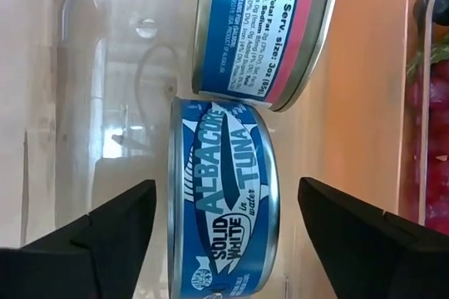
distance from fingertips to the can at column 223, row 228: 2.8 centimeters
